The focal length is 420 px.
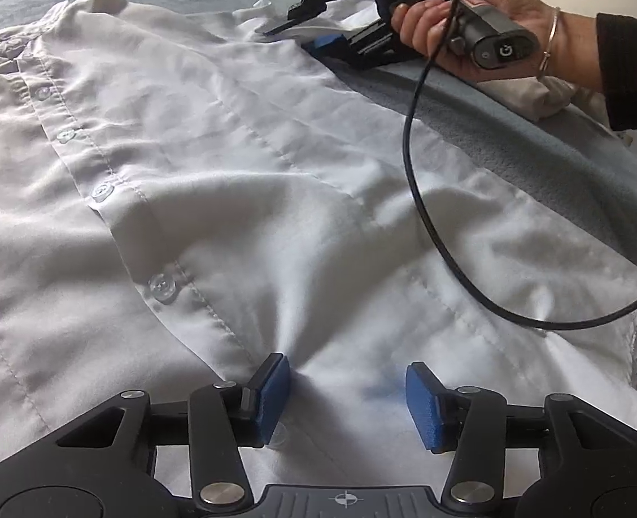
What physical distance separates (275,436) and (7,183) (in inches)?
7.31

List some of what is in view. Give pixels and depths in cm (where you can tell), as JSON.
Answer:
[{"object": "grey-blue blanket", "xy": [546, 131], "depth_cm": 40.0}, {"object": "black cable", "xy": [409, 170]}, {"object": "white button-up shirt", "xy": [132, 171], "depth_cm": 20.3}]

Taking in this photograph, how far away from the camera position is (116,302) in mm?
153

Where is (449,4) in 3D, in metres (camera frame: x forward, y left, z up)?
(0.251, -0.088, 0.179)

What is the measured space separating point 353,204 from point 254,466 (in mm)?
139

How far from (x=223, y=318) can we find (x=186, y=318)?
0.015 metres

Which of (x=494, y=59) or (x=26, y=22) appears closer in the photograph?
(x=494, y=59)

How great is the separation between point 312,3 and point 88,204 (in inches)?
9.80

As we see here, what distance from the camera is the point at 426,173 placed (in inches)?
9.72

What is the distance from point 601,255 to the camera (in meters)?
0.230

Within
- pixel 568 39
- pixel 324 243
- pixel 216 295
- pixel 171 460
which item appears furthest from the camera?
pixel 568 39

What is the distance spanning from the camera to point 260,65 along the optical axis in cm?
30.4

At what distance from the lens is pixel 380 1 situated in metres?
0.306

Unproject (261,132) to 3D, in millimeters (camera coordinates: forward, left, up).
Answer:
(249, 35, 76)

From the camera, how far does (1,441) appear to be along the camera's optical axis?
10.4 cm

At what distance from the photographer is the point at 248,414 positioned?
9.9cm

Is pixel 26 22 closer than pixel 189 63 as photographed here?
No

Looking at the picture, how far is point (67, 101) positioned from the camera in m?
0.235
